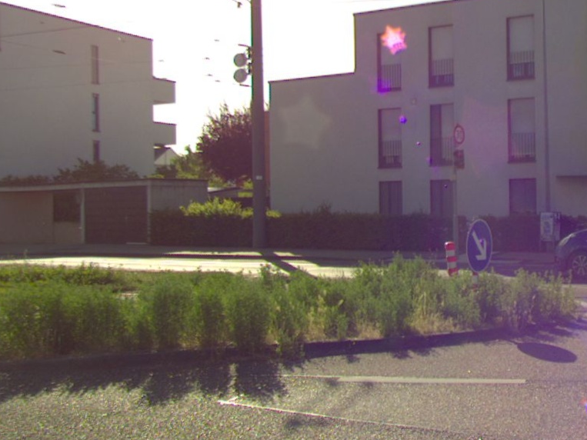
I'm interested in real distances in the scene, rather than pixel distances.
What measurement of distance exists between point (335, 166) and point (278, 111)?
142 inches

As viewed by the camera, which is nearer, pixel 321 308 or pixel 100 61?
pixel 321 308

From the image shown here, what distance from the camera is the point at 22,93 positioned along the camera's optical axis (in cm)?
4625

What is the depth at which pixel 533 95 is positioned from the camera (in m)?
26.2

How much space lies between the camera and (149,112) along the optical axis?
2111 inches

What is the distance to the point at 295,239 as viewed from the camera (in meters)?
27.7

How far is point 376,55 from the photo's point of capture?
3016 centimetres

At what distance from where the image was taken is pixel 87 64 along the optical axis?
1969 inches

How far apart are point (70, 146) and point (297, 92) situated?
69.0ft

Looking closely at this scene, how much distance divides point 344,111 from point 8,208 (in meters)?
17.8

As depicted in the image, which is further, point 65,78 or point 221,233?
point 65,78

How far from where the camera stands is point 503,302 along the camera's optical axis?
8221mm

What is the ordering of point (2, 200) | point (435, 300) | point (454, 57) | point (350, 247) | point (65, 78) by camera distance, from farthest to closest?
point (65, 78), point (2, 200), point (454, 57), point (350, 247), point (435, 300)

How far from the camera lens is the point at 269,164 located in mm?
33094

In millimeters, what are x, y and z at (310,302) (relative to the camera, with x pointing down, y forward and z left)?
(929, 9038, -216)

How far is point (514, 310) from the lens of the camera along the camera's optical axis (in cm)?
822

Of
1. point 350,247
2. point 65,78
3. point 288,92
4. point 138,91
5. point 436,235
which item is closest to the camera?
point 436,235

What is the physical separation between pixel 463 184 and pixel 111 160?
95.3 feet

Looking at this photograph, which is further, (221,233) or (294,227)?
(221,233)

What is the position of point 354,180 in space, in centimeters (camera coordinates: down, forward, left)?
(-153, 3073, -244)

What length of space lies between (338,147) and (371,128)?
64.5 inches

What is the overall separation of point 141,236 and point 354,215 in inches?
340

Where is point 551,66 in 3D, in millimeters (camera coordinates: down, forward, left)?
(-5266, 25769, -9027)
